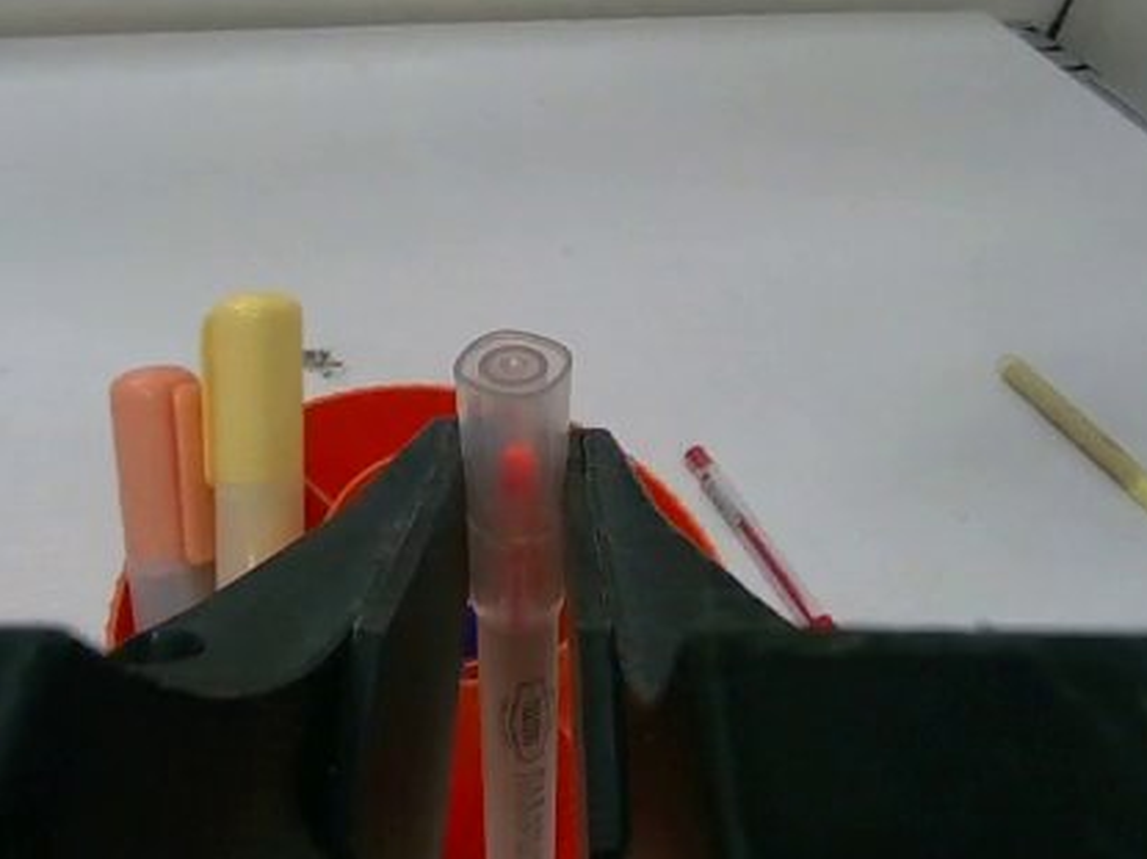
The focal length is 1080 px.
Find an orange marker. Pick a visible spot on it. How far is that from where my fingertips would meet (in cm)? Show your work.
Where the fingertips would meet: pixel (515, 446), depth ≈ 14.9 cm
Orange marker: pixel (158, 415), depth ≈ 23.4 cm
Forward = object depth − fingertip depth = 23.4 − 14.9 = 8.5 cm
Right of the fingertips ≈ -8.1 cm
Down from the fingertips ≈ 0.3 cm
Distance = √(forward² + right² + down²) = √(8.5² + (-8.1)² + 0.3²) = 11.7 cm
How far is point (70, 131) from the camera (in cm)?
50.4
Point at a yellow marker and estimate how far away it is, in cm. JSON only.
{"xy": [1012, 368], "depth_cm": 50.9}
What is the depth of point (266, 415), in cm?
23.5
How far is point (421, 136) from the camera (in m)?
0.560
